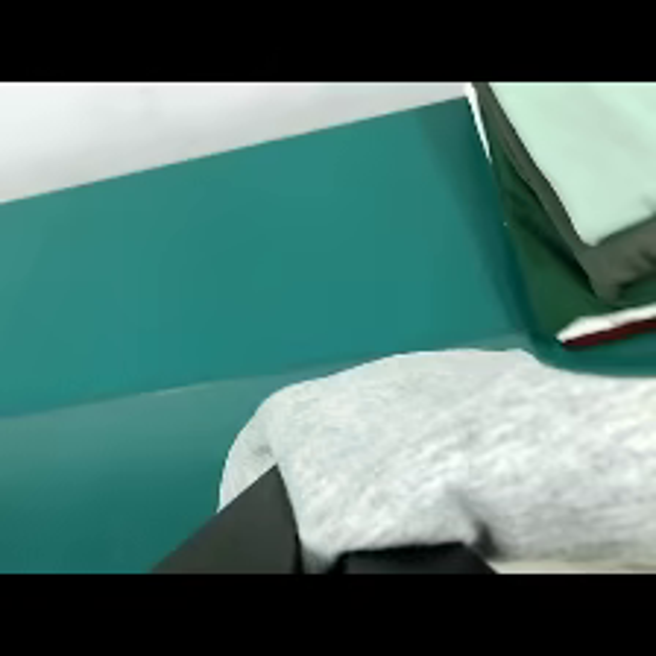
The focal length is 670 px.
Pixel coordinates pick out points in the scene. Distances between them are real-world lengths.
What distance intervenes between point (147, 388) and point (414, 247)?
1.024 ft

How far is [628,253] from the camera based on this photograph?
54.9cm

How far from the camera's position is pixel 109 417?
671mm

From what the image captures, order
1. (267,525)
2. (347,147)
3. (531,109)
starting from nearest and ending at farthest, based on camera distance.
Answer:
(267,525), (531,109), (347,147)

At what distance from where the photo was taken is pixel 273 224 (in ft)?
2.519

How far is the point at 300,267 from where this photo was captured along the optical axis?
2.373ft

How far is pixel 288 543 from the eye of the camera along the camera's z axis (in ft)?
0.381

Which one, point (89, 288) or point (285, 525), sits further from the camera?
point (89, 288)

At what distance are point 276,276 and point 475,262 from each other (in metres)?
0.206

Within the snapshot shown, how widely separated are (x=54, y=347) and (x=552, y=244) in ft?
1.710

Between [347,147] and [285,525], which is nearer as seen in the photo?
[285,525]

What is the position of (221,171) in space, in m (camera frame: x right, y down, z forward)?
(-0.079, -0.242, 0.839)

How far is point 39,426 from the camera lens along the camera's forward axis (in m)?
0.686

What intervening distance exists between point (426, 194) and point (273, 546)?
2.225ft

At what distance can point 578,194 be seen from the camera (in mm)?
560

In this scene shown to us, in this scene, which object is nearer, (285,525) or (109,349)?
(285,525)

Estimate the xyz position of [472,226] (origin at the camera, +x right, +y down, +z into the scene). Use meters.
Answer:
(0.195, -0.143, 0.698)

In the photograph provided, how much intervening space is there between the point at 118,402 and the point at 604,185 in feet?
1.594

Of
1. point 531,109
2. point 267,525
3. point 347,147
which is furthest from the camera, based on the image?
point 347,147

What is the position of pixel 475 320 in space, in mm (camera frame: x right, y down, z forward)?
(182, -42, 639)

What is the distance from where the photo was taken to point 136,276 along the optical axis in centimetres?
77.3

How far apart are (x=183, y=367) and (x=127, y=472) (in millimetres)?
123

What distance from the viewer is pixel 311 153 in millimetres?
817
